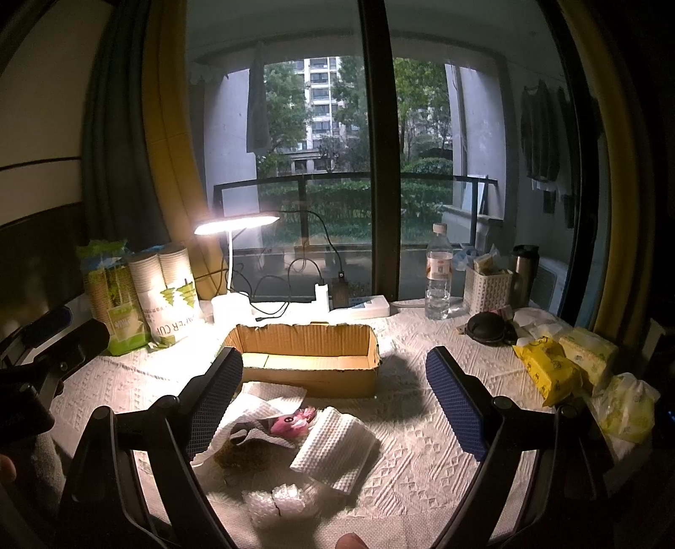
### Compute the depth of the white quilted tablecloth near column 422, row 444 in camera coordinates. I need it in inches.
Somewhere near 11.0 in.

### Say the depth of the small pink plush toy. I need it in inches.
Close to 11.3 in.

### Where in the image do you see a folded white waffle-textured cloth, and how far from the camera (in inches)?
column 336, row 444, 10.3 in

